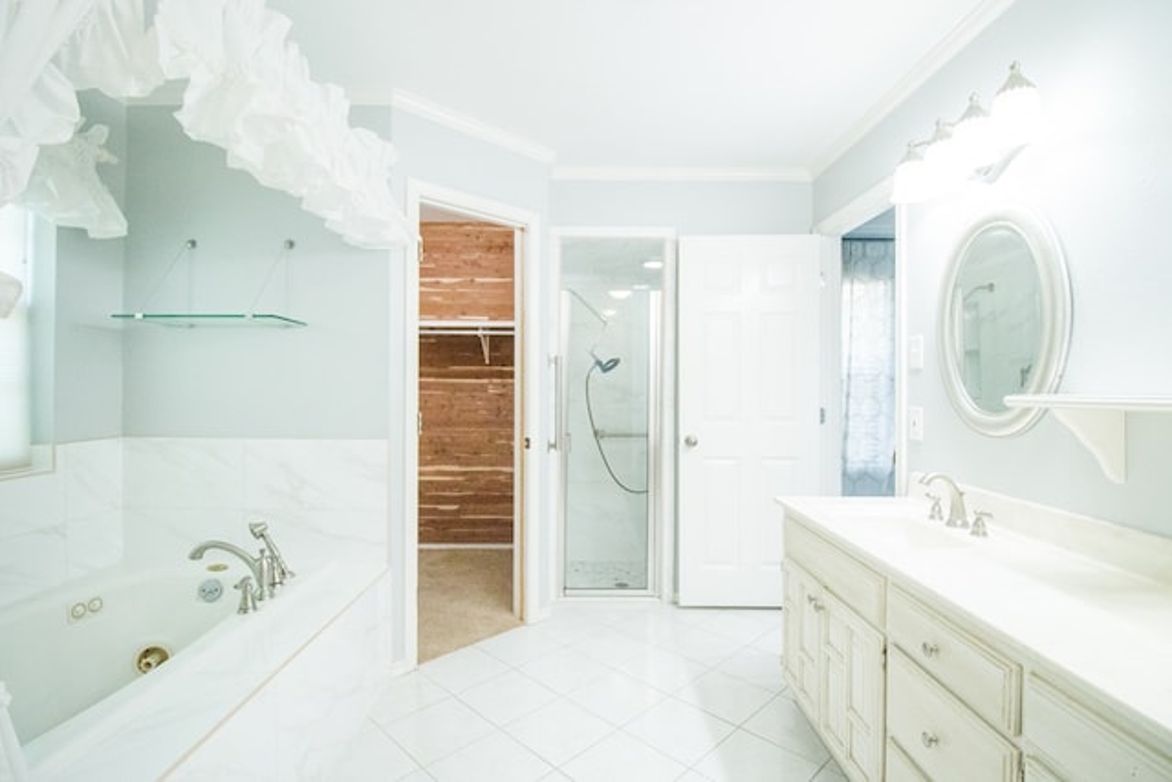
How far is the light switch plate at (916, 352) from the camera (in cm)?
208.7
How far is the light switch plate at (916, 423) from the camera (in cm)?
208.2
